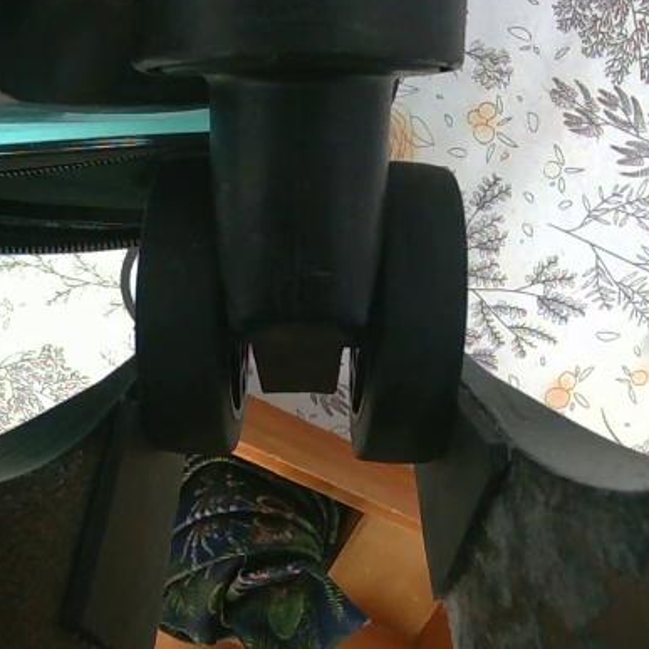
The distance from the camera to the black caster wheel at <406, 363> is 9.8 cm.
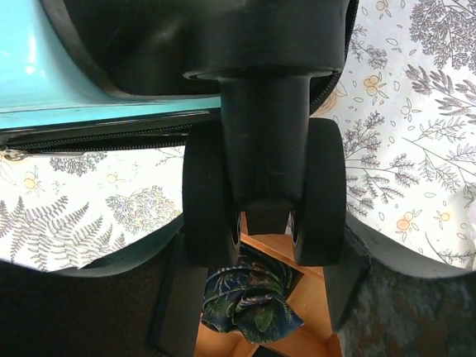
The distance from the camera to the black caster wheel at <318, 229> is 9.9 cm.
